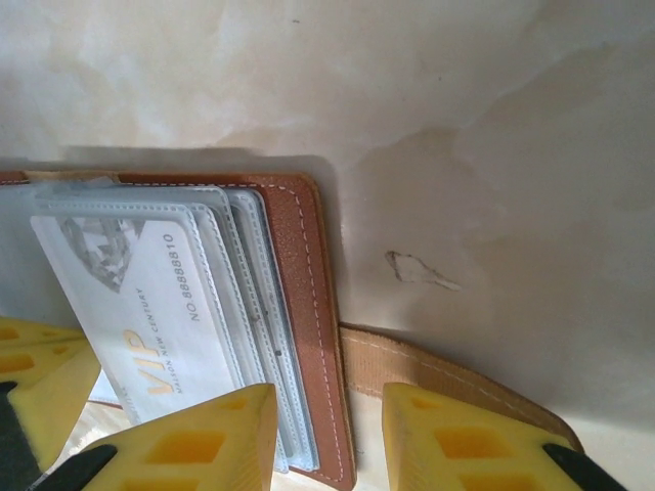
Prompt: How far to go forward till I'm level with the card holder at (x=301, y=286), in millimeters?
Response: 14 mm from the fingertips.

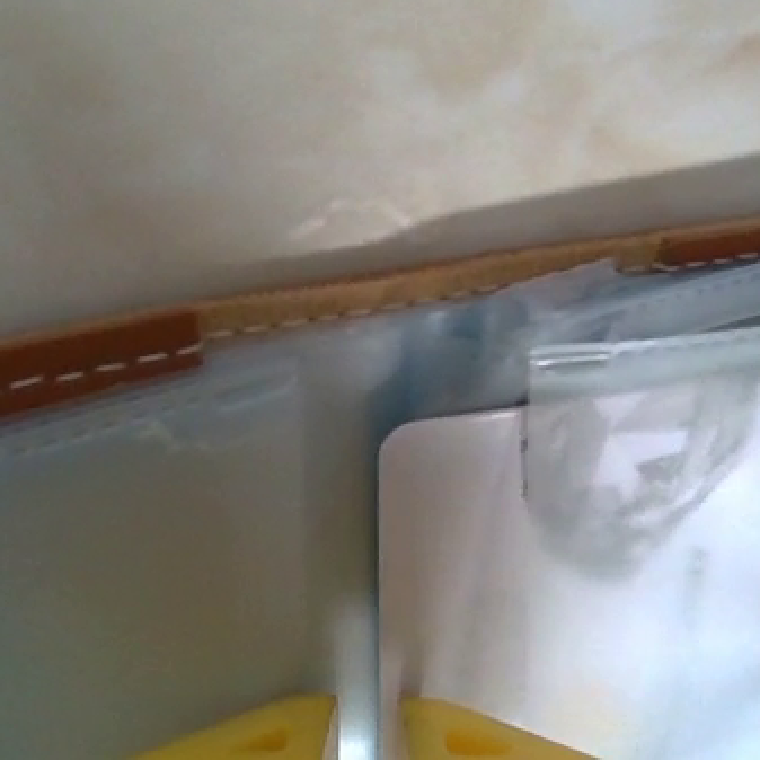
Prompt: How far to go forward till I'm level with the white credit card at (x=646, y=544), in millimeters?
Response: 6 mm from the fingertips.

